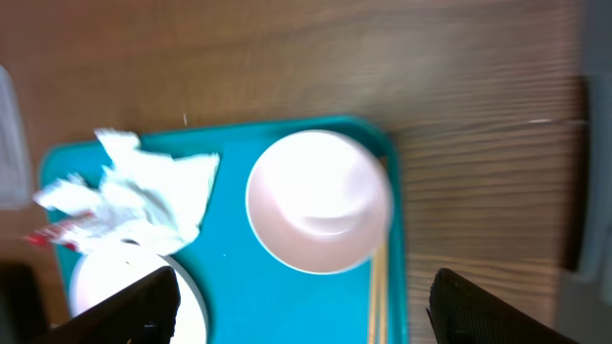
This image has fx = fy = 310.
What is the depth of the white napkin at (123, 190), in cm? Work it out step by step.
True size ≈ 11.1 cm
Edges: (110, 242), (137, 137)
Apparent size = √((137 − 110)² + (242 − 137)²) = 108 px
Depth = focal length × true size ÷ apparent size = 310 × 11.1 ÷ 108 = 31.9 cm
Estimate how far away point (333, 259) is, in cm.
26.2
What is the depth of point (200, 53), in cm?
30.9
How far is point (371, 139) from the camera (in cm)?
27.0
